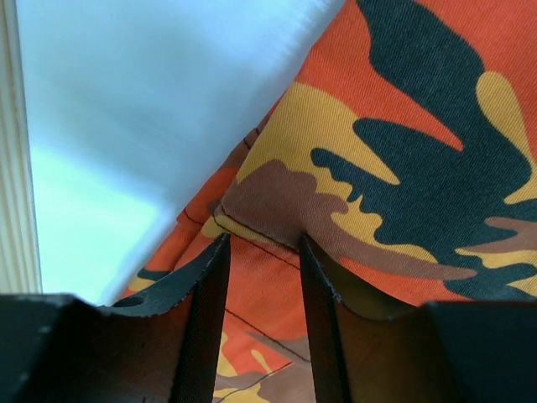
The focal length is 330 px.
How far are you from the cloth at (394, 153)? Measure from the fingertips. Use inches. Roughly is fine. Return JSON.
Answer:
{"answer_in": 3}
